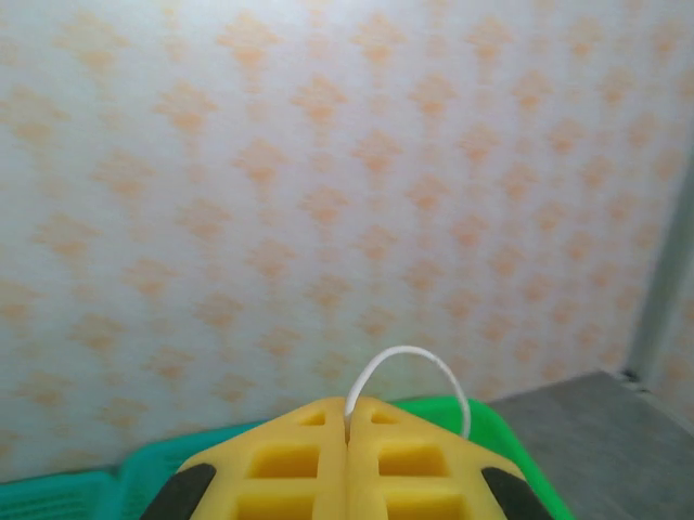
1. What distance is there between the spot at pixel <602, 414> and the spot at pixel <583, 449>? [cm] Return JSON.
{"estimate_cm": 9.9}
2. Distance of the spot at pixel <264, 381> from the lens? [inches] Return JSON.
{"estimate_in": 23.7}
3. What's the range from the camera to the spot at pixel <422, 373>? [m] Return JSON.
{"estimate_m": 0.693}
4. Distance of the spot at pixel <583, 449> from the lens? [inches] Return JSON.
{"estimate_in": 26.5}
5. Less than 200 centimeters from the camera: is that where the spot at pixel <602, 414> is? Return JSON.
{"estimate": true}
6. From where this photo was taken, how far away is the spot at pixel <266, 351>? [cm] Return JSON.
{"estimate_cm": 58.4}
